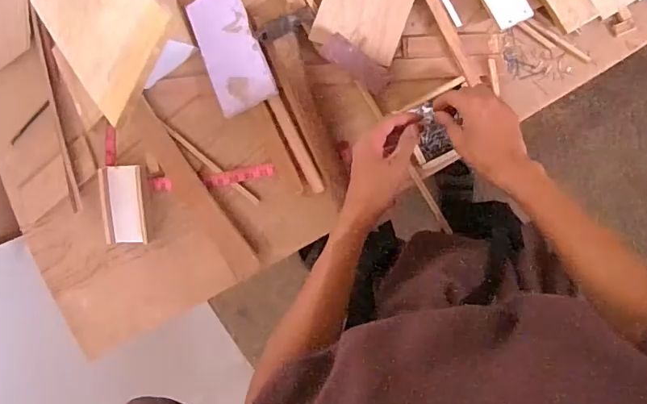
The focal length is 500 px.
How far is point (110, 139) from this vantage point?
2.667ft

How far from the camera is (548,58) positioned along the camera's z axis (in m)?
0.632

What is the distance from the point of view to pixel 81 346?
0.939m

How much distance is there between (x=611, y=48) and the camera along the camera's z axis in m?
0.608

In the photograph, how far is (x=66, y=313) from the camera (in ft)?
3.039

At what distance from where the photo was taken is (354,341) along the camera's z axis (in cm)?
40.7

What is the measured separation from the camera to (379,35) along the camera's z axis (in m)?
0.656

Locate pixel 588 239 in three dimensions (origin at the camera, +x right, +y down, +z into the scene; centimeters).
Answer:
(27.1, 4.6, 46.1)

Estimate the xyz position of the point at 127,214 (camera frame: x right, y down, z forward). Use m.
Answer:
(-0.332, 0.028, 0.794)

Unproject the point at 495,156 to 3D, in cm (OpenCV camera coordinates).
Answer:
(18.7, -4.8, 51.6)

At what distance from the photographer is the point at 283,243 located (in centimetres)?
75.1

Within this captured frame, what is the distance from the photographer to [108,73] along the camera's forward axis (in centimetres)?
63.5
